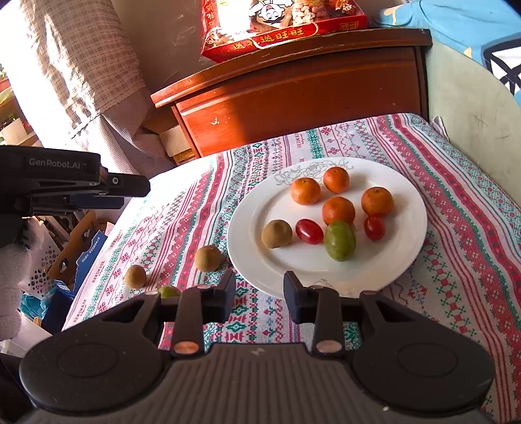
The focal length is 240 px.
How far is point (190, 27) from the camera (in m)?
0.604
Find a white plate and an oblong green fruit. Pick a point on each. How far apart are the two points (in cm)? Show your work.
White plate: pixel (410, 248), depth ≈ 17.1 cm
Oblong green fruit: pixel (339, 240), depth ≈ 18.7 cm
Offset across the image ≈ 6.1 cm
Depth offset = 18.7 - 17.1 = 1.6 cm
Distance = sqrt(offset across the image^2 + depth offset^2) = sqrt(6.1^2 + 1.6^2) = 6.3 cm
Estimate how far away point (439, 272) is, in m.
0.155
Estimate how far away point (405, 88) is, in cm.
30.9
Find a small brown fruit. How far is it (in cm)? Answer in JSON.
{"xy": [135, 276], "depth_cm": 25.2}
